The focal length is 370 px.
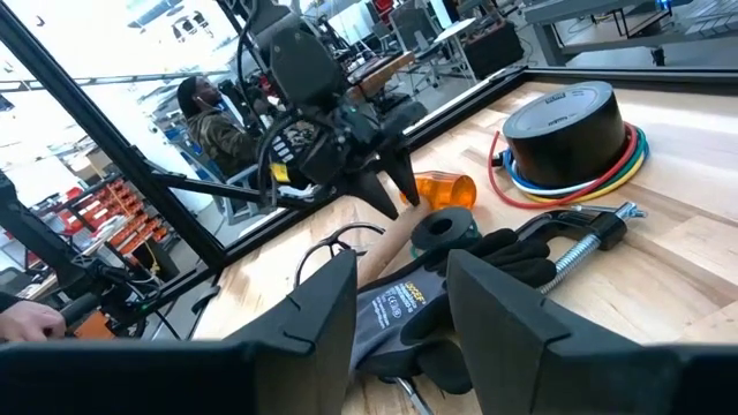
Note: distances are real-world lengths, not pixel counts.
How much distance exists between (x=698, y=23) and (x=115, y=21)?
5061 mm

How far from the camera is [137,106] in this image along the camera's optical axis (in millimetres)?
4306

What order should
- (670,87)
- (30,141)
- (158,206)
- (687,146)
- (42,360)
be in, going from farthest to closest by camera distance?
(30,141), (158,206), (670,87), (687,146), (42,360)

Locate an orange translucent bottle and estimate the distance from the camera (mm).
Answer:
(444, 186), 449 mm

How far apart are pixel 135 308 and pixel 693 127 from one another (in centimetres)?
98.4

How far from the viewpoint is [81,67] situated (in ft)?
13.262

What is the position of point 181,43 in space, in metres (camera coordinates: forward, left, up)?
(4.426, 2.225, 1.928)

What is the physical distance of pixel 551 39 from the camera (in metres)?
1.948

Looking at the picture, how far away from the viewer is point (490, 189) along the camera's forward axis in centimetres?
47.0

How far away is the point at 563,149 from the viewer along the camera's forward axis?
1.148 feet

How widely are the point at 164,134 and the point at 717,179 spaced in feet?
16.491

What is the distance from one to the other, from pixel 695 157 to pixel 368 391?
347mm

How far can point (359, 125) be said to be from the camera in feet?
1.357

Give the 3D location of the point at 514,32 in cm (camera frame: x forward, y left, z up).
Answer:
(352.1, -140.1, 163.1)

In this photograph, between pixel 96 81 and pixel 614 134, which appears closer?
pixel 614 134

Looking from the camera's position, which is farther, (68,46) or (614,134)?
(68,46)

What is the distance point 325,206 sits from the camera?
76.9 centimetres

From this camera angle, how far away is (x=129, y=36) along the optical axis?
419.4cm

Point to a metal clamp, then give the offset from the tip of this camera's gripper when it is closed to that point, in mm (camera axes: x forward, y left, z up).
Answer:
(580, 247), offset (180, -156, -15)
